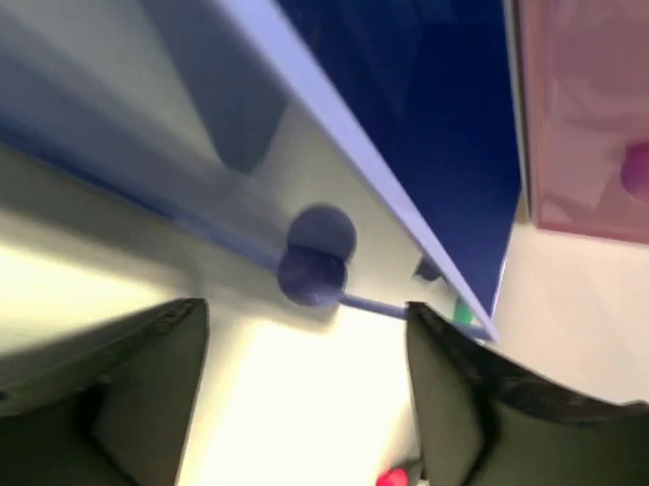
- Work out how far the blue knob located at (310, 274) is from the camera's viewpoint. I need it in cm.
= 13.0
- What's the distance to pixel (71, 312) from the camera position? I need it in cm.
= 11.5
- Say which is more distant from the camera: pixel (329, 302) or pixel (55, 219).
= pixel (329, 302)
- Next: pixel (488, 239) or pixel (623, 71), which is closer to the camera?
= pixel (623, 71)
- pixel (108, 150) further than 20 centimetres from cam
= no
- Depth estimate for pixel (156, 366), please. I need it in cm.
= 10.5
